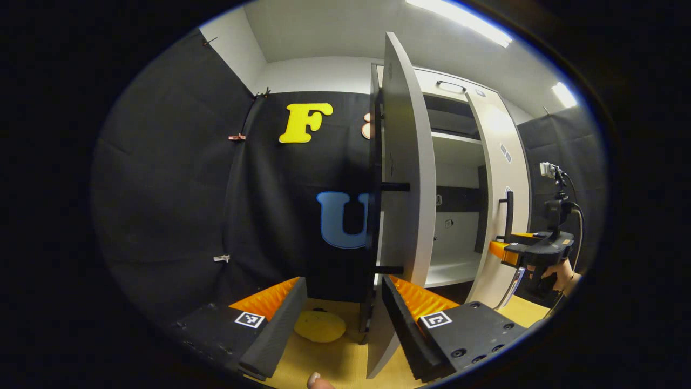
The point at x=412, y=281 is how far from the point at x=346, y=102?
a. 150.6 cm
b. 105.4 cm
c. 215.1 cm
b
How much extra depth does the point at x=412, y=281 have over the point at x=417, y=312?
a. 5.1 cm
b. 8.8 cm
c. 15.1 cm
a
In this image, which is closer: the point at x=311, y=228 or the point at x=402, y=307?
a. the point at x=402, y=307
b. the point at x=311, y=228
a
how much behind the point at x=243, y=168 is the point at x=346, y=102
a. 6.1 cm
b. 17.0 cm
c. 8.6 cm
d. 12.1 cm
d
Estimate depth: the point at x=226, y=218.
a. 139.0 cm
b. 69.9 cm
c. 276.6 cm
d. 35.1 cm
b
what's the real distance the point at x=226, y=218 to the point at x=243, y=168
a. 78.0 cm
b. 29.8 cm
c. 18.4 cm
d. 48.2 cm
b
